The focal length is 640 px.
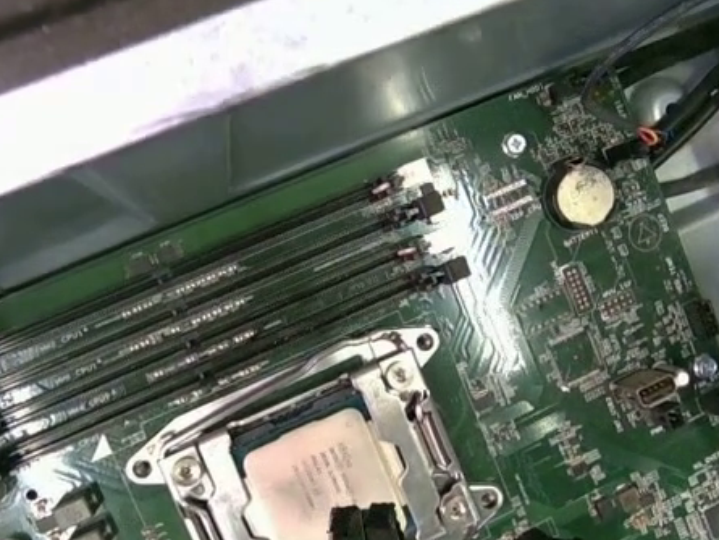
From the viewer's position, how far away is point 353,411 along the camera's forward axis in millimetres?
193

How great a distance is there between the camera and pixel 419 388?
20.0cm

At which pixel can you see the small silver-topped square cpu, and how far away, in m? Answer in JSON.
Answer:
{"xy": [322, 477], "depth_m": 0.191}

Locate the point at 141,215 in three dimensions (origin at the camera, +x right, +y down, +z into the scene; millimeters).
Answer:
(-56, -14, 160)

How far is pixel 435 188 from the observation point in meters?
0.207

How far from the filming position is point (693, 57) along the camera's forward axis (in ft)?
0.801

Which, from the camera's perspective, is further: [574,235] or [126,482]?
[574,235]

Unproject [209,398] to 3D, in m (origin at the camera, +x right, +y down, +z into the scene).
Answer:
(-0.046, 0.039, 0.192)

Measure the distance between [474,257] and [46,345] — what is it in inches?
5.29

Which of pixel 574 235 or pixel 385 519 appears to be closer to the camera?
pixel 385 519

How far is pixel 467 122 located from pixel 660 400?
10.8cm

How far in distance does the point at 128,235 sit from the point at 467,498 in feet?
0.435

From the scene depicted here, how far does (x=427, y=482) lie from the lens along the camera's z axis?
19.9 centimetres

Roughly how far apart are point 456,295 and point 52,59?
174mm

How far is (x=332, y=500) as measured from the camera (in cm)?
19.2

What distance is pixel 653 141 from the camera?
201 millimetres

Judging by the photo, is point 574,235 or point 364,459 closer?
point 364,459

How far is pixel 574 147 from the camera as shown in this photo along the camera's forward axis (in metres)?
0.217
